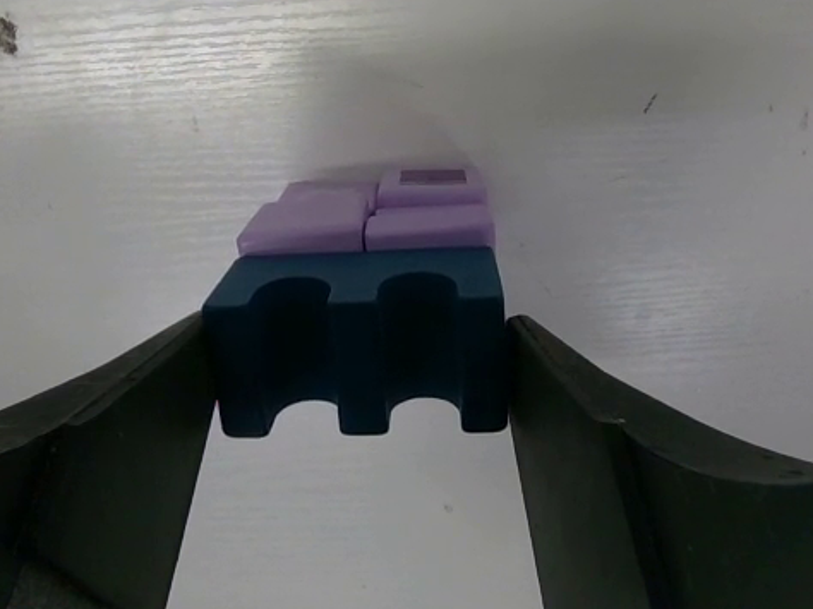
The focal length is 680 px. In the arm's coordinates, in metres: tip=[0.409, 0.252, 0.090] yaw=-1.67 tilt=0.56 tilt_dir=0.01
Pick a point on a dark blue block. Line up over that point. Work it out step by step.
Dark blue block: at (364, 333)
Spot straight below the gripper: (359, 330)
Offset right in the picture ≈ 0.002 m
Offset up in the picture ≈ 0.006 m
Picture right, in the arm's axes = (cos(yaw), sin(yaw)) = (cos(-1.67), sin(-1.67)) = (-0.099, -0.995)
Picture up, in the arm's axes = (-sin(yaw), cos(yaw)) = (0.995, -0.099)
Move = offset right × picture right + offset up × picture up = 0.002 × (-0.099, -0.995) + 0.006 × (0.995, -0.099) = (0.006, -0.003) m
New position = tip + move = (0.409, 0.252) + (0.006, -0.003) = (0.415, 0.249) m
Distance to move = √(0.006² + (-0.003)²) = 0.007 m
Lined up before moving (within 0.02 m)? 0.007 < 0.02, so yes
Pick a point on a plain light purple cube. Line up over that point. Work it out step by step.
Plain light purple cube: at (429, 227)
Spot straight below the gripper: (359, 330)
Offset right in the picture ≈ 0.015 m
Offset up in the picture ≈ 0.020 m
Picture right, in the arm's axes = (cos(yaw), sin(yaw)) = (cos(-1.67), sin(-1.67)) = (-0.099, -0.995)
Picture up, in the arm's axes = (-sin(yaw), cos(yaw)) = (0.995, -0.099)
Move = offset right × picture right + offset up × picture up = 0.015 × (-0.099, -0.995) + 0.020 × (0.995, -0.099) = (0.018, -0.017) m
New position = tip + move = (0.409, 0.252) + (0.018, -0.017) = (0.427, 0.235) m
Distance to move = √(0.018² + (-0.017)²) = 0.025 m
Lined up before moving (within 0.02 m)? 0.025 ≥ 0.02, so no
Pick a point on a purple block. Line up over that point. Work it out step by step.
Purple block: at (407, 187)
Spot straight below the gripper: (359, 330)
Offset right in the picture ≈ 0.009 m
Offset up in the picture ≈ 0.023 m
Picture right, in the arm's axes = (cos(yaw), sin(yaw)) = (cos(-1.67), sin(-1.67)) = (-0.099, -0.995)
Picture up, in the arm's axes = (-sin(yaw), cos(yaw)) = (0.995, -0.099)
Move = offset right × picture right + offset up × picture up = 0.009 × (-0.099, -0.995) + 0.023 × (0.995, -0.099) = (0.022, -0.011) m
New position = tip + move = (0.409, 0.252) + (0.022, -0.011) = (0.431, 0.241) m
Distance to move = √(0.022² + (-0.011)²) = 0.025 m
Lined up before moving (within 0.02 m)? 0.025 ≥ 0.02, so no
